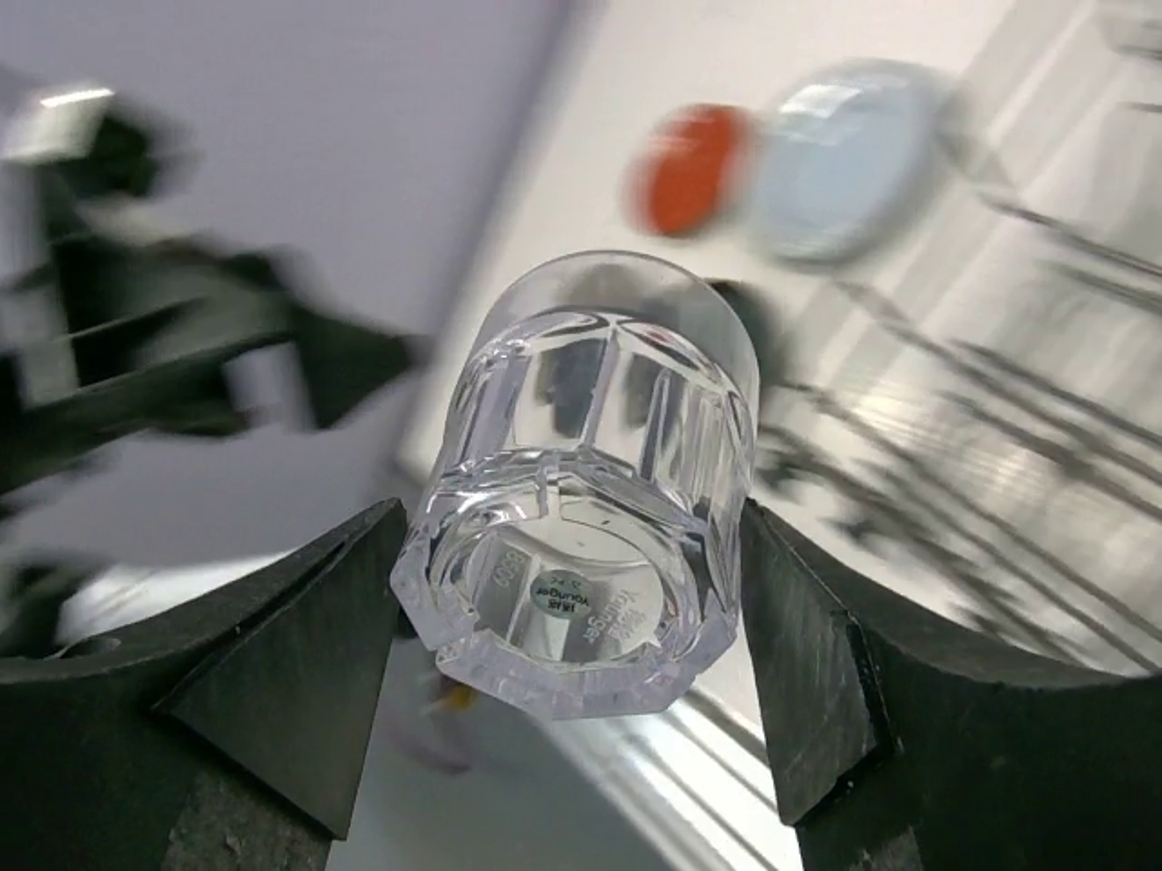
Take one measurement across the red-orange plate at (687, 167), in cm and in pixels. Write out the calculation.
Physical span ~ 11.4 cm
Edge pixels: (662, 235), (711, 106)
Apparent span = sqrt((711 - 662)**2 + (235 - 106)**2) = 138 px
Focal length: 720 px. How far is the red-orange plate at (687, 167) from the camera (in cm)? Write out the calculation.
Distance from the camera = focal length * physical span / apparent span = 720 * 11.4 / 138 = 59.5 cm
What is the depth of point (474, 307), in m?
0.83
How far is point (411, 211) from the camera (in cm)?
81.4
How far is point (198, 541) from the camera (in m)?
0.78
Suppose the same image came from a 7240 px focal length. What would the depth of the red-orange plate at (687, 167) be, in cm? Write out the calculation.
Distance from the camera = focal length * physical span / apparent span = 7240 * 11.4 / 138 = 598.1 cm
